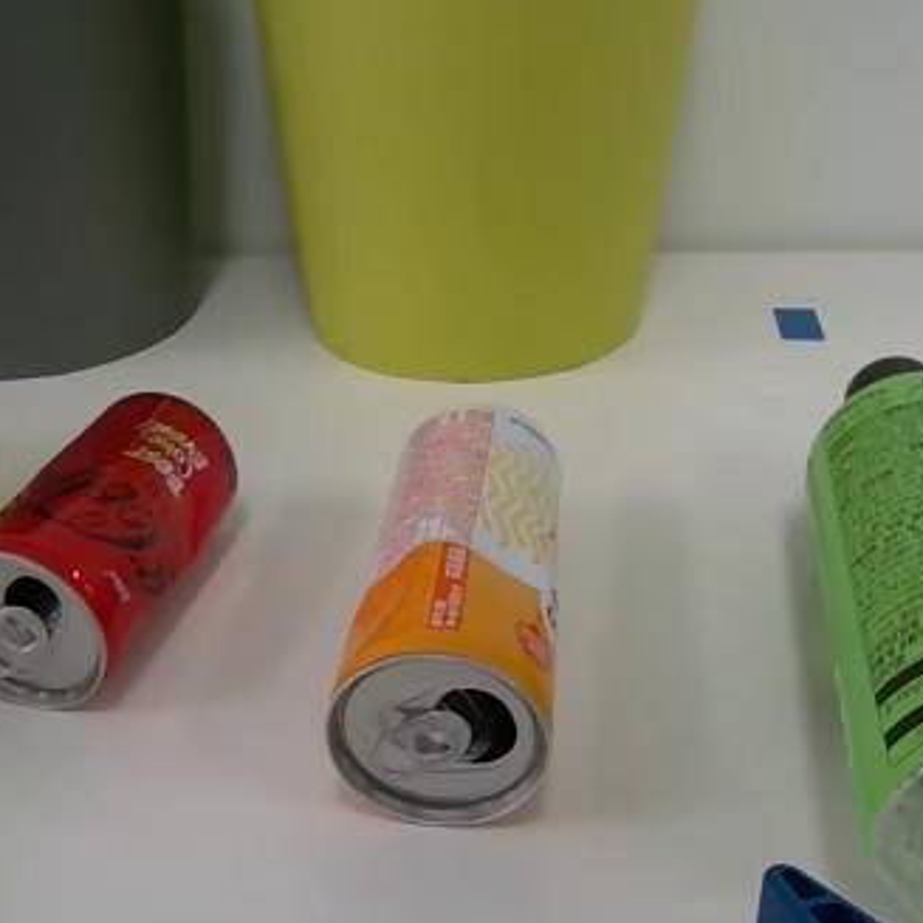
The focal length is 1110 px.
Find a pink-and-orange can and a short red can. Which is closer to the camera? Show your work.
Pink-and-orange can: at (461, 608), depth ≈ 25.8 cm
Short red can: at (97, 543), depth ≈ 30.5 cm
Comparison: 25.8 < 30.5
Closer to the camera: pink-and-orange can
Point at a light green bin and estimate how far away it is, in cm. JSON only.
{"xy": [486, 21], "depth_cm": 38.2}
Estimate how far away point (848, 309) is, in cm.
52.1
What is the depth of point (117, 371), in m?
0.507
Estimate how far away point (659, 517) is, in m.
0.379
